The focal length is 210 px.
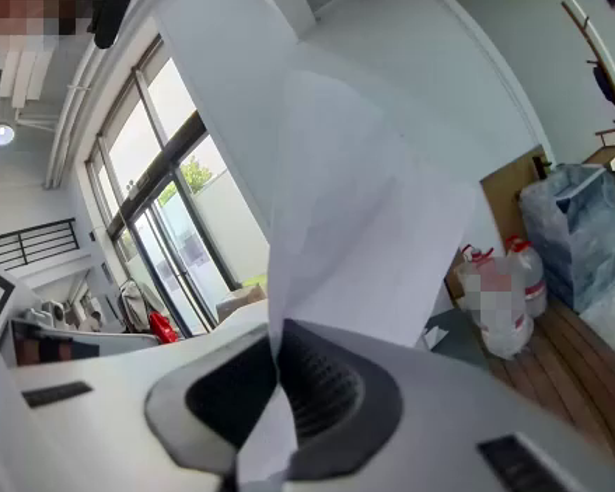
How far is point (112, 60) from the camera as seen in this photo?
76.60 inches

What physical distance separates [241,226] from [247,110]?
1.346 metres

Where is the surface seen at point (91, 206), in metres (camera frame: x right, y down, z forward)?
(-5.165, -0.790, 3.508)

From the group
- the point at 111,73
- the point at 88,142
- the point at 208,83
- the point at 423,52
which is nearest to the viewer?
the point at 423,52

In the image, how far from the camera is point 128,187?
3.069 meters

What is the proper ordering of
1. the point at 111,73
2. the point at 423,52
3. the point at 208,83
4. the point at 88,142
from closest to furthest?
the point at 423,52 → the point at 208,83 → the point at 111,73 → the point at 88,142

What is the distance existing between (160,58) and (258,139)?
9.891ft

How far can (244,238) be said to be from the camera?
252.4 cm

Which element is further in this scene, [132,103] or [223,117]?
[132,103]

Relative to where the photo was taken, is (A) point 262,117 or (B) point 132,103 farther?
(B) point 132,103

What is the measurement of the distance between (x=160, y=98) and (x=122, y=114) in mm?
1351

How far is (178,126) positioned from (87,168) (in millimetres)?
3951

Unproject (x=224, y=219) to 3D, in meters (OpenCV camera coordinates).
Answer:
(-1.045, -0.326, 2.538)

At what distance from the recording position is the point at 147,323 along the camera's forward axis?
10.095 ft

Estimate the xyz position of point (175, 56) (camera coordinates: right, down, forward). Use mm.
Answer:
(-1520, -2251, 1628)

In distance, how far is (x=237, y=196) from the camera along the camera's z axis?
7.810ft

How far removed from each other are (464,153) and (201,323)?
408.7 centimetres

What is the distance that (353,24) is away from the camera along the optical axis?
117.8 centimetres

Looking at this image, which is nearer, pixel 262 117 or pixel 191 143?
pixel 262 117

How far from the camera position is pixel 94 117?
260.4 centimetres

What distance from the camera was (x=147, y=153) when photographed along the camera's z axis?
8.931 ft

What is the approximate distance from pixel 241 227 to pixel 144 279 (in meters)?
2.934

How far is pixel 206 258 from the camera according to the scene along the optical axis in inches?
112.82
